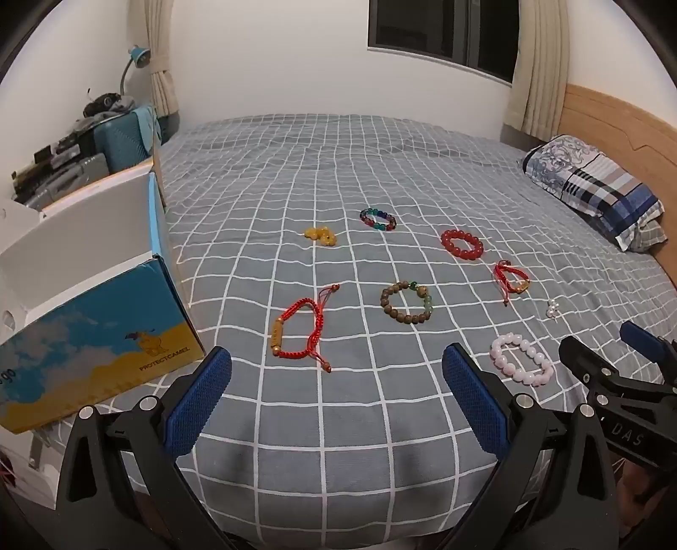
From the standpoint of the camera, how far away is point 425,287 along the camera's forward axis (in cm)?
28.5

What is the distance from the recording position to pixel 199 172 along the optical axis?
25.07 inches

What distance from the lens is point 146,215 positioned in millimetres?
292

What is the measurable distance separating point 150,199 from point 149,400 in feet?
0.727

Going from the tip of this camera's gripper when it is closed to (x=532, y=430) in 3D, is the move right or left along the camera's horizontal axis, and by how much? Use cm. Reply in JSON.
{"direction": "right", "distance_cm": 5.5}

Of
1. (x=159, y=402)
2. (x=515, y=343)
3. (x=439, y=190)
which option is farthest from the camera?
(x=439, y=190)

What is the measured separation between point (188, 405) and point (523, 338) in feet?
1.017

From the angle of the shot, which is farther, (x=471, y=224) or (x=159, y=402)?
(x=471, y=224)

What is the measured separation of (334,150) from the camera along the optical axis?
80.3 centimetres

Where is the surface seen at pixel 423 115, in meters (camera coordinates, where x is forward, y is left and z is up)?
(1.052, -0.427, 0.805)

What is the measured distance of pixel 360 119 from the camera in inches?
39.66

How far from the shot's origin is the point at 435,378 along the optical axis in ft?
0.668

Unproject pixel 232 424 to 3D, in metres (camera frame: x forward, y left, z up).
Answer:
(0.163, 0.079, -0.111)

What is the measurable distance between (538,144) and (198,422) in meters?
1.810

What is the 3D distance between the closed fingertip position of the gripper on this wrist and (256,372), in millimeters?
110

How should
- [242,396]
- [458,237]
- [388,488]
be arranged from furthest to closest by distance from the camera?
[458,237] > [242,396] > [388,488]

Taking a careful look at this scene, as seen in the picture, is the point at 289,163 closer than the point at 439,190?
No

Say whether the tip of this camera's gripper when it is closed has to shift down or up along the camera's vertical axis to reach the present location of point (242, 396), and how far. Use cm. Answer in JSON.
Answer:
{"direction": "down", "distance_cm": 6.0}

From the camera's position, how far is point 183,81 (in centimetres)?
85.2

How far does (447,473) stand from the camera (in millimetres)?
137

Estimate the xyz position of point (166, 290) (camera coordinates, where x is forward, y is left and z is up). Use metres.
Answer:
(0.154, 0.119, -0.008)

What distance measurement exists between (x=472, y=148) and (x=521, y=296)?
3.105 ft

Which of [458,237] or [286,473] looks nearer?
[286,473]

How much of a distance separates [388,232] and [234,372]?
0.288 metres

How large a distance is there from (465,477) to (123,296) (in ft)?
0.897

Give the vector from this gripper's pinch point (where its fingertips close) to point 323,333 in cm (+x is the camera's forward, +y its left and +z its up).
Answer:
(11.6, 1.3, -1.8)

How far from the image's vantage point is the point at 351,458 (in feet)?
0.498
